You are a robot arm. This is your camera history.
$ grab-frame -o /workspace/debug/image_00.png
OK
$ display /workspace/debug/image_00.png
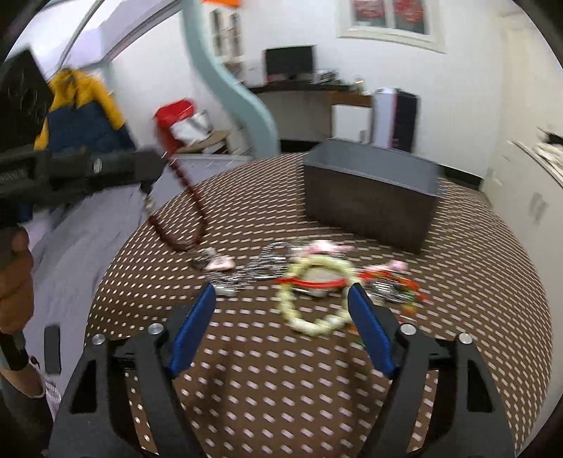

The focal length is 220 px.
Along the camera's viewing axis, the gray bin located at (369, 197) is 7 inches out.
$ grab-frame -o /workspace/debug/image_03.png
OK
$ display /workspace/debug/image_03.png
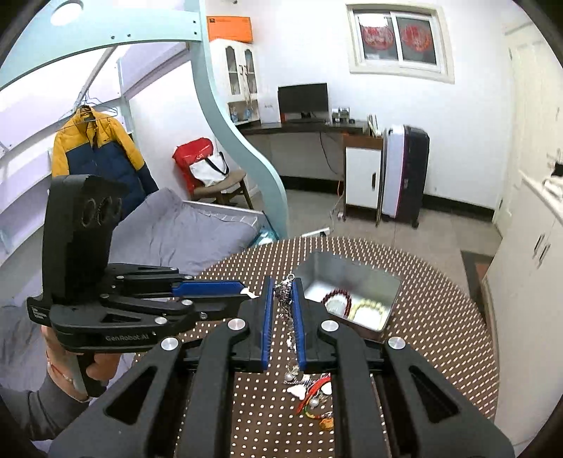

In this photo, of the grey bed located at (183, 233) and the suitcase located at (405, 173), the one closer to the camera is the grey bed.
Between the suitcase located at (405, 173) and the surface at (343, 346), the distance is 64 inches.
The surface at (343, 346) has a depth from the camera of 3 inches.
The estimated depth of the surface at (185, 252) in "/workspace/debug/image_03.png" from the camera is 31 inches.
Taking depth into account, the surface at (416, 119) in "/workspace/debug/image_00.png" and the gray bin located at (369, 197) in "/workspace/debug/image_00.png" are 60 inches apart.
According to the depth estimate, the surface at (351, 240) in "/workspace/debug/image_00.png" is 8 inches from the camera.
